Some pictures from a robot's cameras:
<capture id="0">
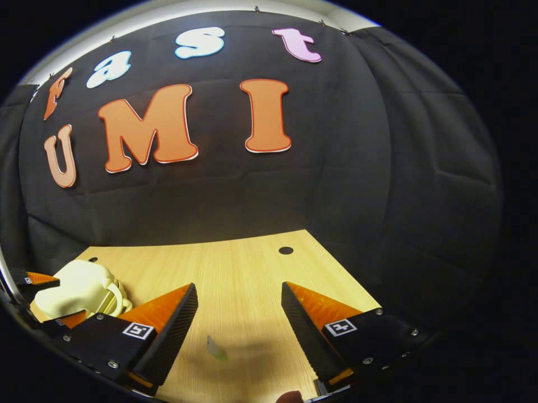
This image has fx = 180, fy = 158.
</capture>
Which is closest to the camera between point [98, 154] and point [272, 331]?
point [272, 331]
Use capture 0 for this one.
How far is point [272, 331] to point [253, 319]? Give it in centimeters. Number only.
5.7
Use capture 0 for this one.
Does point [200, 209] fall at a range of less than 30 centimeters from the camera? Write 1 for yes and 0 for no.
0
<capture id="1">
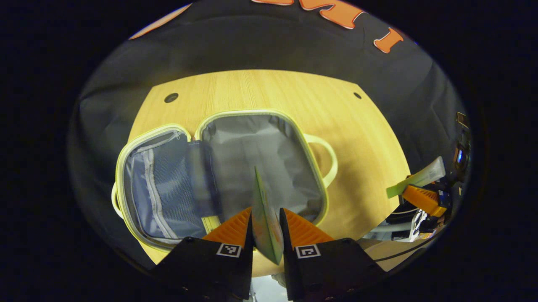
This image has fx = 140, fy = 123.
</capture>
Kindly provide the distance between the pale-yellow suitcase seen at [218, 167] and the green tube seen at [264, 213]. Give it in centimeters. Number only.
21.4
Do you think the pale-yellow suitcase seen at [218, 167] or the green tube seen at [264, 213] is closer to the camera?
green tube
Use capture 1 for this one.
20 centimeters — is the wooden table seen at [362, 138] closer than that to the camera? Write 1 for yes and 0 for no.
0
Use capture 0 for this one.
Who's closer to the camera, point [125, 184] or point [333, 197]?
point [125, 184]
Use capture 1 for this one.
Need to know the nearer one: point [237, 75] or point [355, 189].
point [355, 189]
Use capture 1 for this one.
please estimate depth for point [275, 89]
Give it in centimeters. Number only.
44.4
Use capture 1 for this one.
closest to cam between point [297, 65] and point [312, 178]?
point [312, 178]
